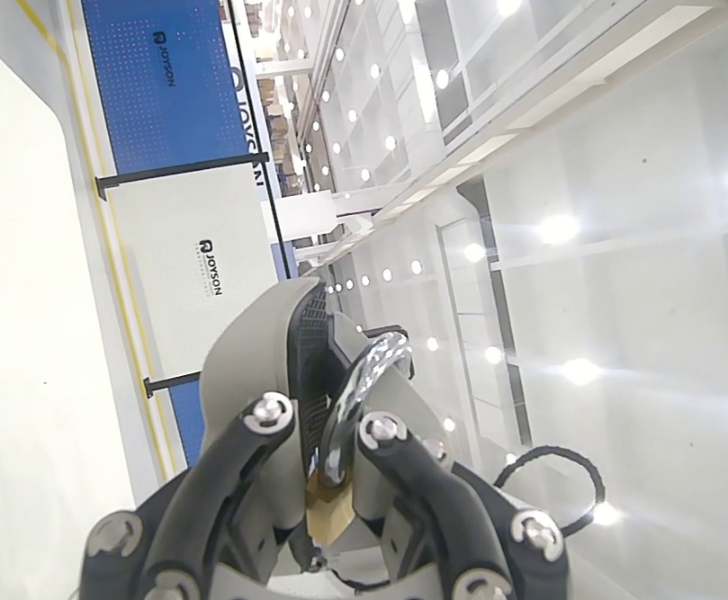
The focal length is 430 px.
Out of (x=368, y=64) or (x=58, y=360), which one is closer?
(x=58, y=360)

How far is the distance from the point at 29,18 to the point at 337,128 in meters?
6.139

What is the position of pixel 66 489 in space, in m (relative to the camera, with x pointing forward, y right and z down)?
(0.364, -0.275, 0.175)

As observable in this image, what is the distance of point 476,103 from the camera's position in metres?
5.323

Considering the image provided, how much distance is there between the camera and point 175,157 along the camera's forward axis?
2.792 meters

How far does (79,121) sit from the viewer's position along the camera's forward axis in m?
2.591

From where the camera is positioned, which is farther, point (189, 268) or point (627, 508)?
point (627, 508)

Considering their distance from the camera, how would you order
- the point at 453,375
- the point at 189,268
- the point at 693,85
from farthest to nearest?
the point at 453,375 > the point at 693,85 > the point at 189,268

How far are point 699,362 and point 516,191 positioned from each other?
2761mm

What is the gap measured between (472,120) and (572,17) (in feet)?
5.314

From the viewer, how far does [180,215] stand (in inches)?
110.33

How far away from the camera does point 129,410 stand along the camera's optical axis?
246.1 centimetres

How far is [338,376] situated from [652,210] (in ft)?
16.050

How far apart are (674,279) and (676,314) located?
0.330m

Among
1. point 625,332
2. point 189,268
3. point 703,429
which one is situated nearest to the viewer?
point 189,268

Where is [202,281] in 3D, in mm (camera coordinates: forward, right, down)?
(2828, -1078, -128)

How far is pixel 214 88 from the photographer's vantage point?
2.846 metres

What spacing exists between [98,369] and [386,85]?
706.6cm

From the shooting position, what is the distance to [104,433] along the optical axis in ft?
1.587

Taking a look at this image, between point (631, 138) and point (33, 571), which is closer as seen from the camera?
point (33, 571)

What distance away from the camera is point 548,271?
5.311m

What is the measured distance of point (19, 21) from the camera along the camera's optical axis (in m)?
1.972

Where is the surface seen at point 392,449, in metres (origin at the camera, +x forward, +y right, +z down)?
(0.087, 0.006, 0.030)
